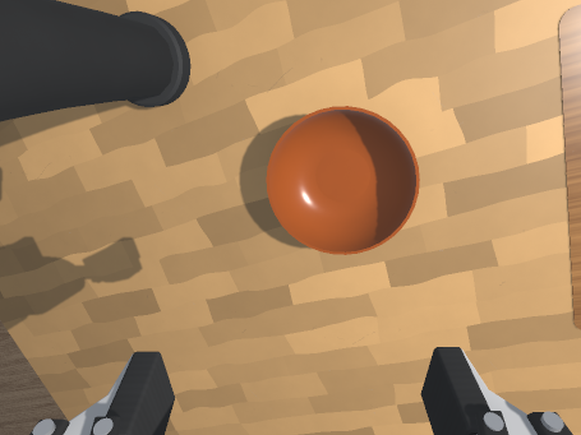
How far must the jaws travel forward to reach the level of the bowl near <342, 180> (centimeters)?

28.3

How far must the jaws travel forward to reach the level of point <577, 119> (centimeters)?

26.1

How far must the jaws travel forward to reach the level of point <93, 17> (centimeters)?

23.3

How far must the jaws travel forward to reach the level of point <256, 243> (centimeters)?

28.9

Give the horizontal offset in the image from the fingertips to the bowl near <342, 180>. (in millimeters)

53 right

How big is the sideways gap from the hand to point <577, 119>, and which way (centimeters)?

26.5 right

